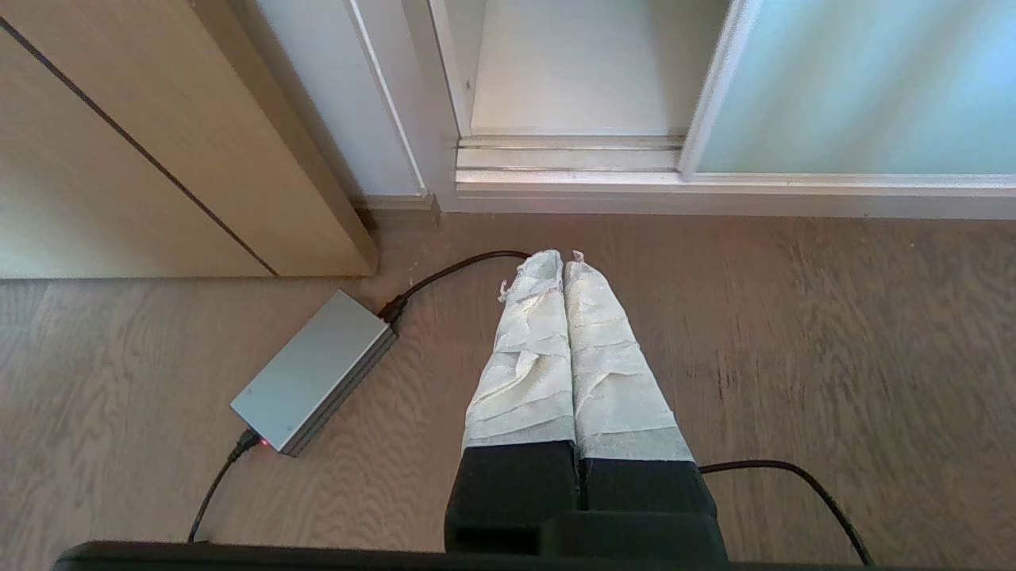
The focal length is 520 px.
Prompt: I'm curious how wide the brick at (313, 373) is.
Response: Roughly 4.4 in.

Prompt: wondering how long the brick at (313, 373) is
Response: I make the brick at (313, 373) about 8.4 in.

